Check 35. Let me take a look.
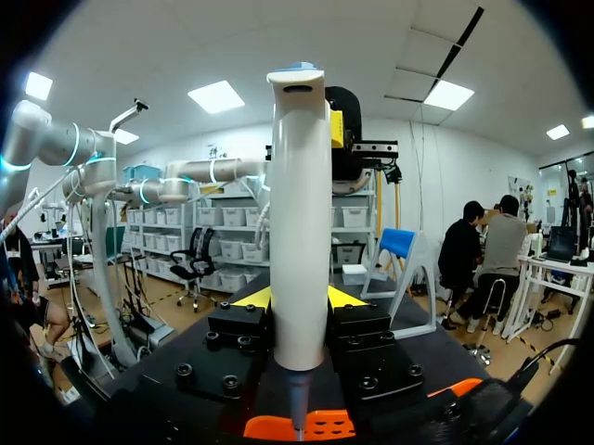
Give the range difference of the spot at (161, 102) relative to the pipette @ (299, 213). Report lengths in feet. About 6 feet.
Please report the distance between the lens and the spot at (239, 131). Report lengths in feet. About 10 feet.
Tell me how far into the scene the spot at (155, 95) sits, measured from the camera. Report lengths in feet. About 5 feet.
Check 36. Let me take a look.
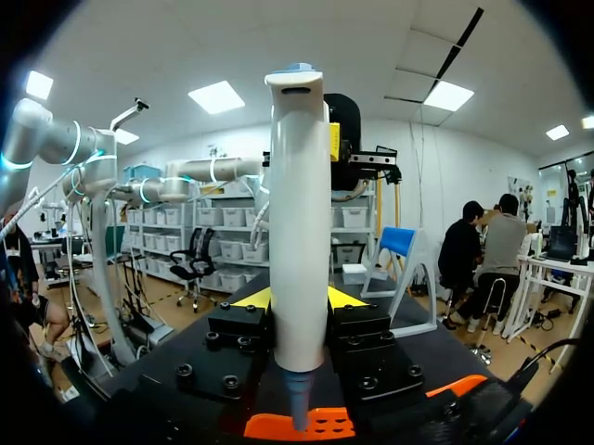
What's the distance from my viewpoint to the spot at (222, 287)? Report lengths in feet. About 8 feet.
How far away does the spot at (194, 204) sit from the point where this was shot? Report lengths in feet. About 8 feet.
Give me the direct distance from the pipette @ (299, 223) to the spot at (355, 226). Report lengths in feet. About 7 feet.
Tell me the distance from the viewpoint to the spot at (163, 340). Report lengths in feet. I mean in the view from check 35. About 3 feet.
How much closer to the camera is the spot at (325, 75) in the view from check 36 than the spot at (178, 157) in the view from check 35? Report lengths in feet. 5 feet.
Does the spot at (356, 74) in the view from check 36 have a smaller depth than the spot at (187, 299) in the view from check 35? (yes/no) Yes.
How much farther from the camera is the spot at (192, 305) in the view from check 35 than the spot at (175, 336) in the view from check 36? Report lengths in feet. 5 feet.
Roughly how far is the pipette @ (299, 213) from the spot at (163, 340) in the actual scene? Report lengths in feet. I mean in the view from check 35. About 4 feet.
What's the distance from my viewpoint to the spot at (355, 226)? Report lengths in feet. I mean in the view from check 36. About 7 feet.
